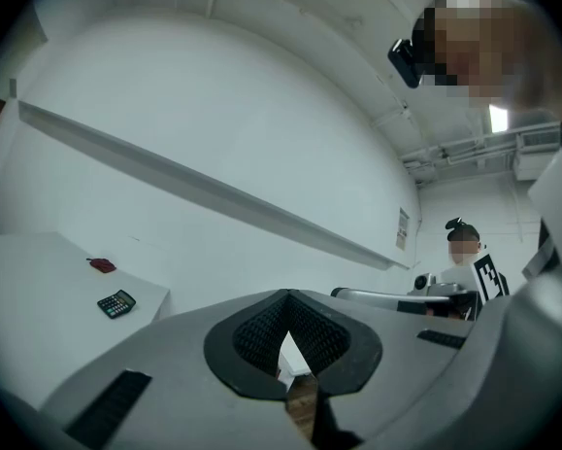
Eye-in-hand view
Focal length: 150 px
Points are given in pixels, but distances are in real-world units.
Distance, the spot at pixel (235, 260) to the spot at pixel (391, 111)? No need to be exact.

2078 millimetres.

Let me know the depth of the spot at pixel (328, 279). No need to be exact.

1124 millimetres.

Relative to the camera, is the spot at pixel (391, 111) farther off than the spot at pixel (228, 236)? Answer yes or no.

Yes.

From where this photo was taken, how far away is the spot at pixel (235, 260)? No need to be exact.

837 millimetres.

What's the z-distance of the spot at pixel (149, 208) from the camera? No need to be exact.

645 millimetres.

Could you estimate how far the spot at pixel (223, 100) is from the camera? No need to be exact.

658 millimetres.

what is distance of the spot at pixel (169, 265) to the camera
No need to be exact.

700 millimetres.

